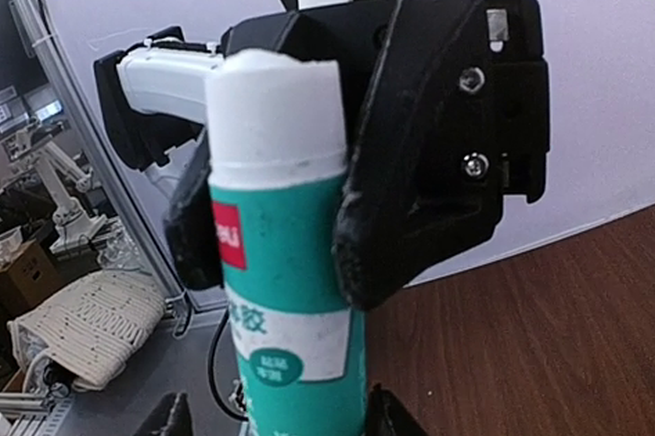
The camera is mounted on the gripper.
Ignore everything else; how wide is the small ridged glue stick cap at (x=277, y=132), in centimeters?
about 1.9 centimeters
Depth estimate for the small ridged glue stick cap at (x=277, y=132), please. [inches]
about 2.5 inches
